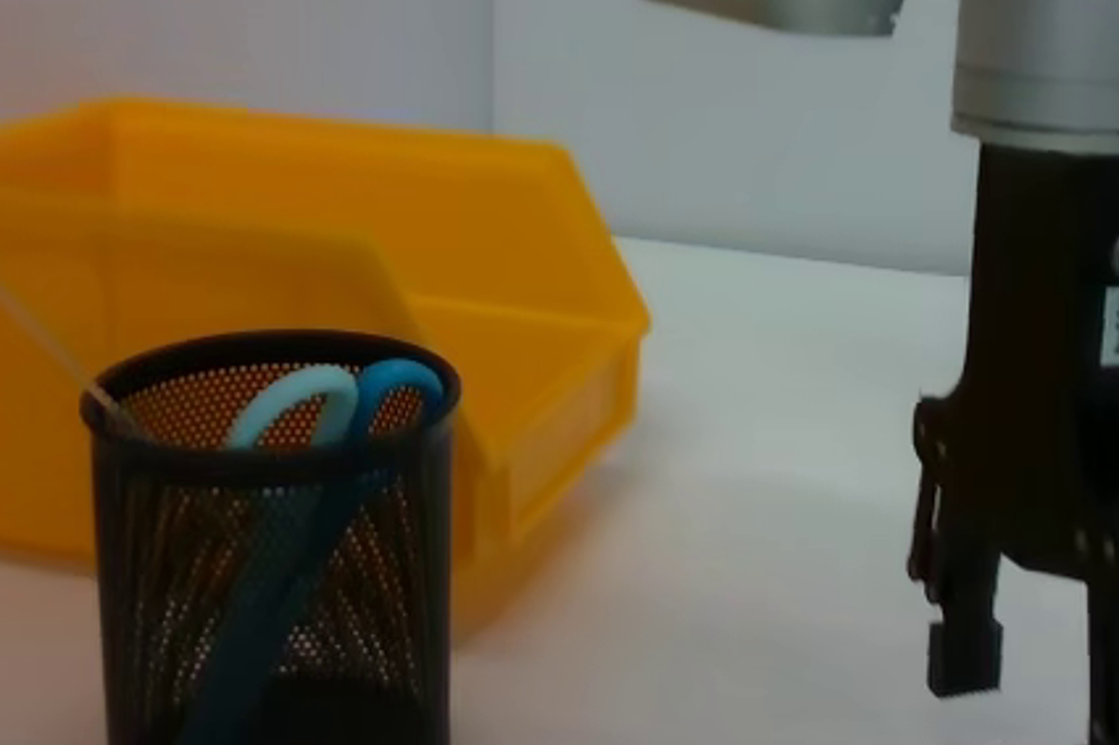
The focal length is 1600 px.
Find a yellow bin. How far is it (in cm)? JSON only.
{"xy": [140, 222], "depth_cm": 45.0}
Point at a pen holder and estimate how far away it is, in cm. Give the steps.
Position in the image: (269, 575)
Endpoints: (101, 598), (448, 598)
Apparent span = 448 − 101 = 347 px
Real span ≈ 7.6 cm
Distance from the camera = focal length × real span ÷ apparent span = 1600 × 7.6 ÷ 347 = 35.0 cm
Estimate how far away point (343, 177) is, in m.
0.573
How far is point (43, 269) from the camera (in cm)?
46.5
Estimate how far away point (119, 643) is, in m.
0.355
